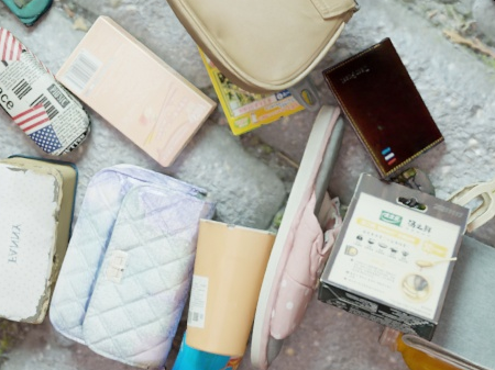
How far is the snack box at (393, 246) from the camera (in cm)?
96.2
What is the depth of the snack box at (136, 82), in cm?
107.3
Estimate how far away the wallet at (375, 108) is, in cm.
101.0
